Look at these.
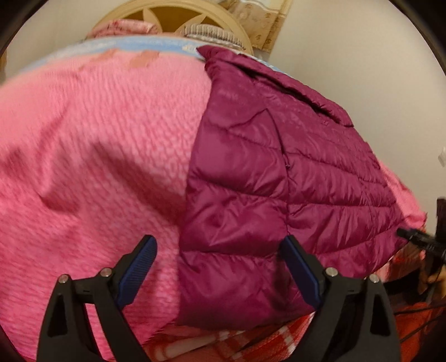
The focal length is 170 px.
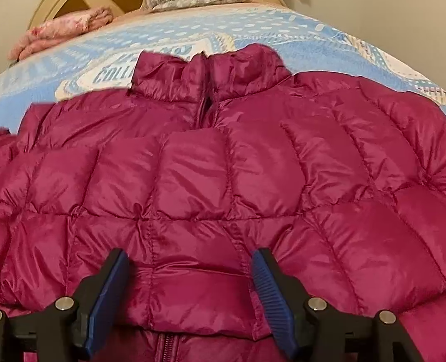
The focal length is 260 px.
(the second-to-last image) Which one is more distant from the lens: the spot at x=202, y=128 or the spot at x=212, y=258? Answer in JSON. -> {"value": "spot at x=202, y=128"}
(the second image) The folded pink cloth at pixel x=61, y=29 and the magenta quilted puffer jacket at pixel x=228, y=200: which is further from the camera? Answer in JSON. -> {"value": "folded pink cloth"}
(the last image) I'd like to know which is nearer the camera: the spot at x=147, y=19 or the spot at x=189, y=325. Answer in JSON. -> {"value": "spot at x=189, y=325"}
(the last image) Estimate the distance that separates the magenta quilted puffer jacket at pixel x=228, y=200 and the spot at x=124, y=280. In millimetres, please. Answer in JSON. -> {"value_mm": 69}
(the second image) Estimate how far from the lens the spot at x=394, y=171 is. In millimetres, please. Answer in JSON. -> {"value_mm": 138}
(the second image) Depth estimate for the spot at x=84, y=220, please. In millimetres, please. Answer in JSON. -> {"value_mm": 132}
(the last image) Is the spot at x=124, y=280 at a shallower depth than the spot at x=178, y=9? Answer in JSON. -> {"value": true}
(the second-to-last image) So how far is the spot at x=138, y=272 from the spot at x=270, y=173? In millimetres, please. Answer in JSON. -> {"value_mm": 99}
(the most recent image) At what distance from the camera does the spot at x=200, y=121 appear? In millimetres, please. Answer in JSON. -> {"value_mm": 222}
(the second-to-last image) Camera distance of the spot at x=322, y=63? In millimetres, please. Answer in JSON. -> {"value_mm": 1261}
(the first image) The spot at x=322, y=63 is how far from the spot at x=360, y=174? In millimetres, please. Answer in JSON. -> {"value_mm": 2033}
